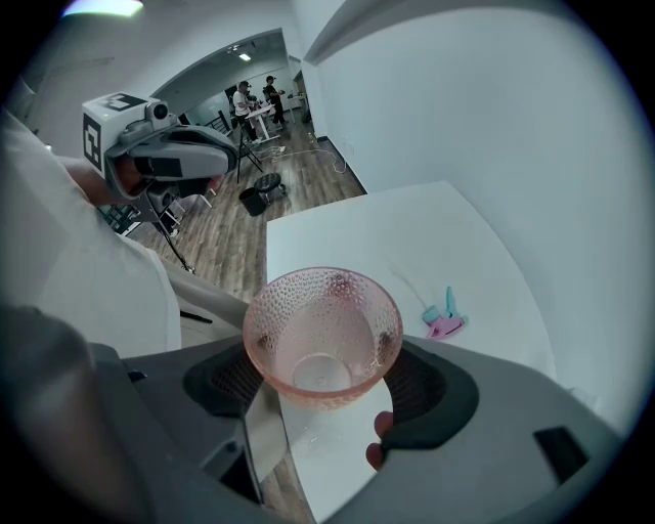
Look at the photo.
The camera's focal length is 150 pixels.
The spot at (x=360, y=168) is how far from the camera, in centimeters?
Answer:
Maybe 141.1 centimeters.
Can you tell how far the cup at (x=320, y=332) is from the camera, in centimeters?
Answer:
Maybe 9.7 centimeters.
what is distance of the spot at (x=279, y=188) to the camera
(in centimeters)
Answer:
176.0 centimeters or so.
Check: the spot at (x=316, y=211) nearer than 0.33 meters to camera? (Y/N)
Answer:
N.
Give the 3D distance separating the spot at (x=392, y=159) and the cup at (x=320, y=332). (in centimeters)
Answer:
Around 104.6 centimeters.
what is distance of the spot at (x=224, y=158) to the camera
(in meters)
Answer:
0.104 meters or so.
